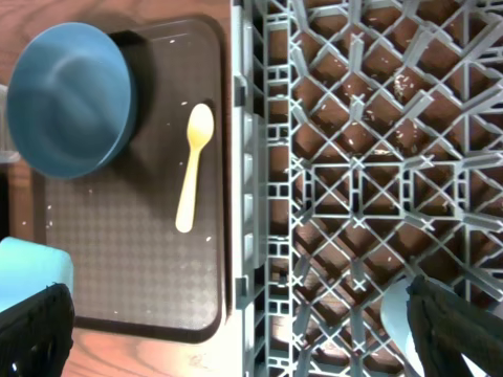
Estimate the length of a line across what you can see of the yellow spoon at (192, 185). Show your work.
Physical size ≈ 16.0 cm
Edge pixels: (187, 231), (203, 103)
Size in the image = sqrt((203 - 187)^2 + (231 - 103)^2) = 129 px
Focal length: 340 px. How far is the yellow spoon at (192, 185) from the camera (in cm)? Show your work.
Depth = focal length * physical size / size in the image = 340 * 16.0 / 129 = 42.2 cm
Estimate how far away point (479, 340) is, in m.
0.07
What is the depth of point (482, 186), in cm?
33.4
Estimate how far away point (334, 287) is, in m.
0.38
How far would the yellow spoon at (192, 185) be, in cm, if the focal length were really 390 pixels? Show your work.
Depth = focal length * physical size / size in the image = 390 * 16.0 / 129 = 48.4 cm
